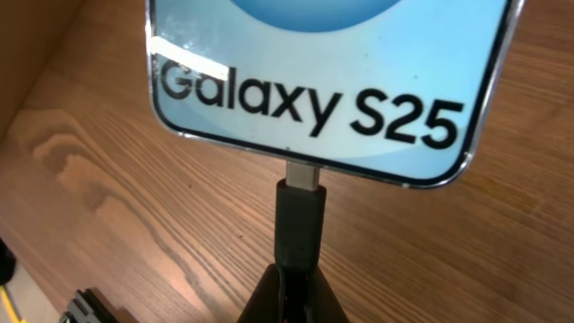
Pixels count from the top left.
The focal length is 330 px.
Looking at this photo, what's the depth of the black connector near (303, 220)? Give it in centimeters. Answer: 8.5 centimeters.
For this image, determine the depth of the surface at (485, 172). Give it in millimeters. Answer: 303 millimeters.
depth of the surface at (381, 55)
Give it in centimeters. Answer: 5.5 centimeters.
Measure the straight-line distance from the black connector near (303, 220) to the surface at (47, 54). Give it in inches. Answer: 30.2 inches.
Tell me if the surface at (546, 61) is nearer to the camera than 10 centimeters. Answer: No.
